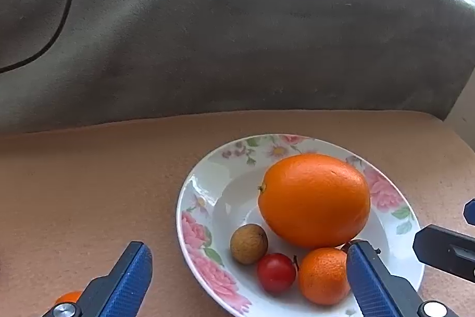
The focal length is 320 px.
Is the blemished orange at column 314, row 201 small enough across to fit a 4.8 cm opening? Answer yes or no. No.
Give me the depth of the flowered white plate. Approx. 23.1 cm.
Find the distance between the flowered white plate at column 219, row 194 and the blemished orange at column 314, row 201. Approx. 7.5 cm.
